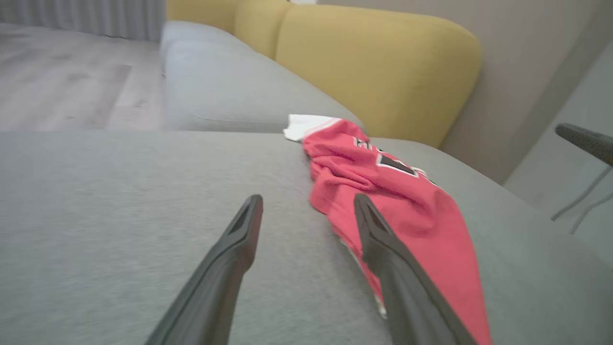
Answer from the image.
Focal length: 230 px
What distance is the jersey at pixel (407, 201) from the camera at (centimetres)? 22.7 cm.
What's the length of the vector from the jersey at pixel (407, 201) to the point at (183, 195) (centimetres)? ~21.6 cm
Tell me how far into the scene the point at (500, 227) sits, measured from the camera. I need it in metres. That's 0.336 m.
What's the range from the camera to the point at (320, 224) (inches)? The point at (320, 224) sits about 9.2 in away.
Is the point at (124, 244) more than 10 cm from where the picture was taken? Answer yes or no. Yes
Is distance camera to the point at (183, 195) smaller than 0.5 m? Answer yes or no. Yes
